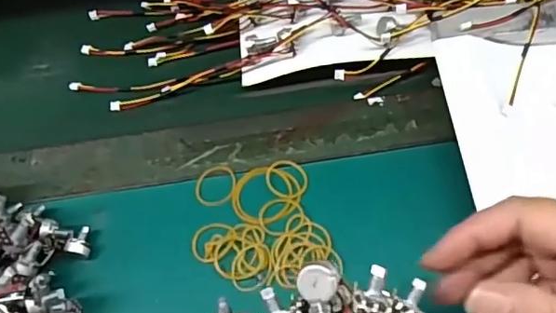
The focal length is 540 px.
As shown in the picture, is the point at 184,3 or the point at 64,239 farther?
the point at 184,3

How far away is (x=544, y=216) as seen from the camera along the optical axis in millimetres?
212

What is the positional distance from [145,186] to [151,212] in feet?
0.073

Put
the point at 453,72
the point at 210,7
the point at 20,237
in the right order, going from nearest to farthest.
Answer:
the point at 20,237
the point at 453,72
the point at 210,7

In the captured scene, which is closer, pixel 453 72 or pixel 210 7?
pixel 453 72

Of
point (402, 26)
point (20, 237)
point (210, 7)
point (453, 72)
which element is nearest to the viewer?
point (20, 237)

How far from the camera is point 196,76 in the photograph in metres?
0.435

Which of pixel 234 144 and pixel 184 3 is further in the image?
pixel 184 3

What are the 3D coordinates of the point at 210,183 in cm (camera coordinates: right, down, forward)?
(-4.8, 2.0, 38.9)

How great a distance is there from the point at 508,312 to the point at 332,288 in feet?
0.215

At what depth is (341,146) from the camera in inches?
15.50

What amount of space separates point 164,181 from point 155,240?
4.6 centimetres

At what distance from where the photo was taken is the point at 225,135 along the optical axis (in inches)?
16.20

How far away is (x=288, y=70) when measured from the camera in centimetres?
42.7

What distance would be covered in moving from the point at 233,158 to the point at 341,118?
0.086 m

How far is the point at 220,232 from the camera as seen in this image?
36.7 centimetres

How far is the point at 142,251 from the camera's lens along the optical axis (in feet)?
1.214

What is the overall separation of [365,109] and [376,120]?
0.014 meters

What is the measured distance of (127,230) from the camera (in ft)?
1.246

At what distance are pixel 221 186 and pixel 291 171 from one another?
0.167 ft

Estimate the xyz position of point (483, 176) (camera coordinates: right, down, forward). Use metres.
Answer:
(0.130, 0.013, 0.339)

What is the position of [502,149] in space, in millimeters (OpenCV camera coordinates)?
(147, -5, 349)

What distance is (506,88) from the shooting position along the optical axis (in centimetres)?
36.4
